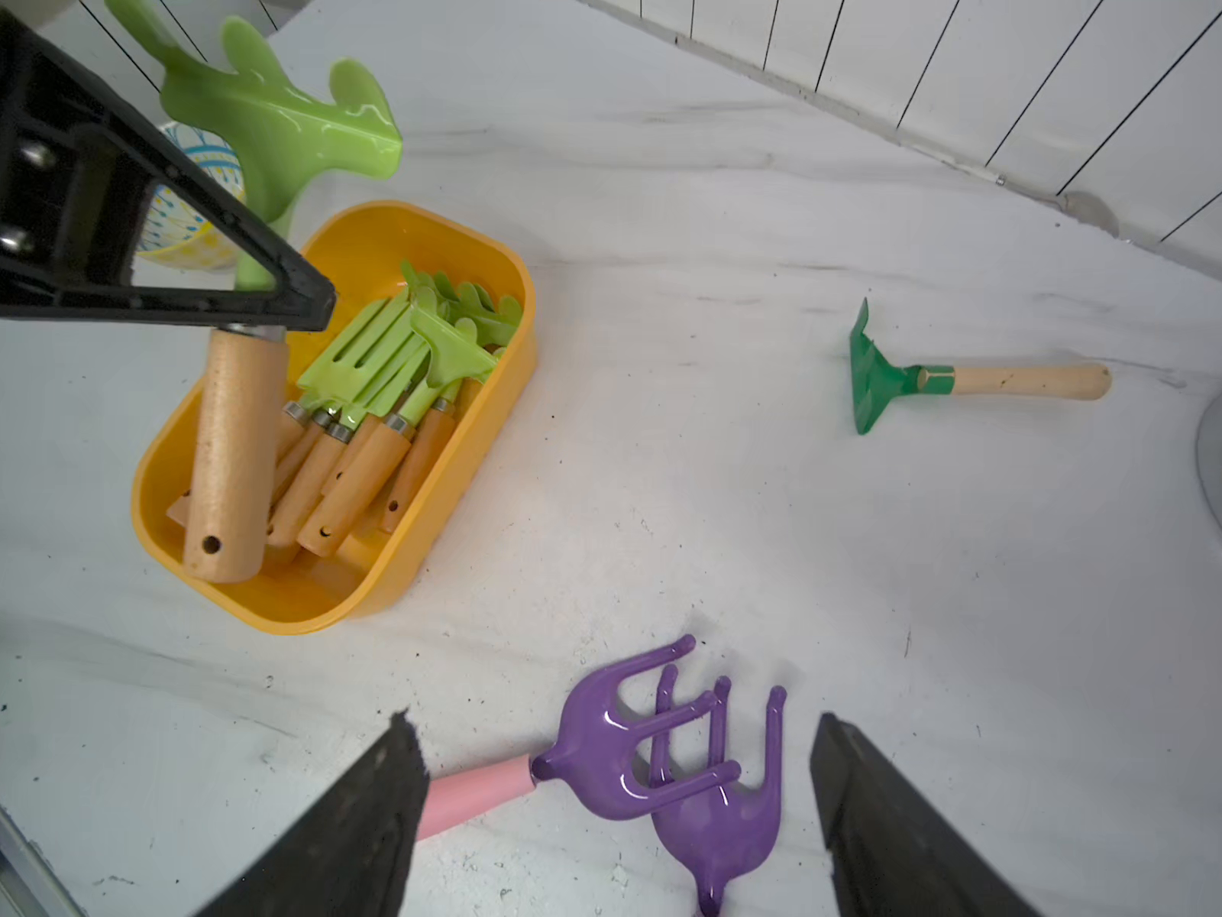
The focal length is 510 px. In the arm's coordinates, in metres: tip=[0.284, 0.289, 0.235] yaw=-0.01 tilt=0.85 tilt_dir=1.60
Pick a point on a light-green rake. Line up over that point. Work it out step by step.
Light-green rake: pixel (237, 445)
Spot straight below the gripper: (638, 705)
Gap right in the picture: about -0.153 m
Gap up in the picture: about 0.088 m
Picture right, in the arm's axes = (cos(yaw), sin(yaw)) = (cos(-0.01), sin(-0.01)) = (1.000, -0.010)
Picture up, in the arm's axes = (-sin(yaw), cos(yaw)) = (0.010, 1.000)
Move = gap right * picture right + gap up * picture up = -0.153 * (1.000, -0.010) + 0.088 * (0.010, 1.000) = (-0.152, 0.090) m
New position = tip + move = (0.284, 0.289) + (-0.152, 0.090) = (0.132, 0.379) m
Length of the move = sqrt((-0.152)^2 + 0.090^2) = 0.177 m
Lined up to begin with (within 0.02 m)? 0.177 >= 0.02, so no
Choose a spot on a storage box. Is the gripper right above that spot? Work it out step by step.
Storage box: pixel (402, 238)
Spot straight below the gripper: (638, 705)
Gap right in the picture: about -0.163 m
Gap up in the picture: about 0.276 m
Picture right, in the arm's axes = (cos(yaw), sin(yaw)) = (cos(-0.01), sin(-0.01)) = (1.000, -0.010)
Picture up, in the arm's axes = (-sin(yaw), cos(yaw)) = (0.010, 1.000)
Move = gap right * picture right + gap up * picture up = -0.163 * (1.000, -0.010) + 0.276 * (0.010, 1.000) = (-0.160, 0.278) m
New position = tip + move = (0.284, 0.289) + (-0.160, 0.278) = (0.124, 0.567) m
Length of the move = sqrt((-0.160)^2 + 0.278^2) = 0.321 m
Lined up (within 0.02 m)? 0.321 >= 0.02, so no
